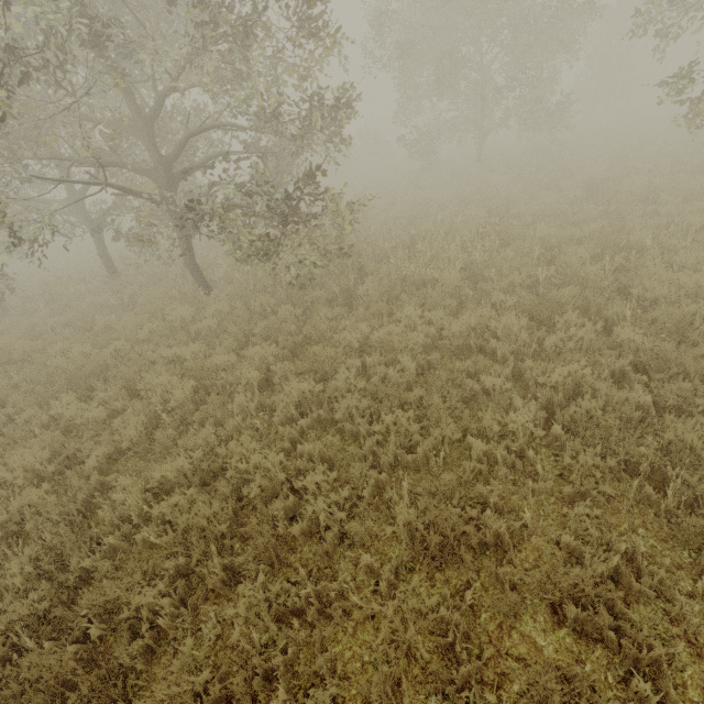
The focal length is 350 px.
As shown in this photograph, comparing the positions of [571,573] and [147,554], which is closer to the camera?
[571,573]

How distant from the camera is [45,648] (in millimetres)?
3207

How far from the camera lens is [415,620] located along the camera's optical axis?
3.03m

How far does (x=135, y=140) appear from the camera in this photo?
11797 millimetres

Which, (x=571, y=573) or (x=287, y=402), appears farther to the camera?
(x=287, y=402)

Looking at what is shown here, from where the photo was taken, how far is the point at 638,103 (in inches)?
1064

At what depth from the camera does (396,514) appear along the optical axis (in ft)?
11.5

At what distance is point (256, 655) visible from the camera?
9.39 ft

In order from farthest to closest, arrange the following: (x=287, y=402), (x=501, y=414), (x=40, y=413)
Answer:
(x=40, y=413) → (x=287, y=402) → (x=501, y=414)

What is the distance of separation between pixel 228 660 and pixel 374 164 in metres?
31.4

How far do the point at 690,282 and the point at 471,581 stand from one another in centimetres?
604

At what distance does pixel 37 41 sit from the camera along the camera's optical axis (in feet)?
28.1

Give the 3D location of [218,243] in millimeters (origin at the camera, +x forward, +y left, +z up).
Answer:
(15484, 5879, 4766)

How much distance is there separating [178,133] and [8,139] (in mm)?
4245

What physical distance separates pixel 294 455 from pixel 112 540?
2231 mm

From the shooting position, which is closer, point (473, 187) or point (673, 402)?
point (673, 402)

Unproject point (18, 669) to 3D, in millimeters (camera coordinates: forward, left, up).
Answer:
(3113, 2953, -2807)

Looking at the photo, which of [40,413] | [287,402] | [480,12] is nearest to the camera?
[287,402]

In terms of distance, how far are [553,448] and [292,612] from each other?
336 cm

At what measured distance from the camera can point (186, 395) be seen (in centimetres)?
602

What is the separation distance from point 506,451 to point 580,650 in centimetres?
172

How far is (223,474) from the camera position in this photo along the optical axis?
4.84 metres

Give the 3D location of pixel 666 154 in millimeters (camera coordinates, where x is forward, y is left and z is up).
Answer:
(12906, -11515, 7240)
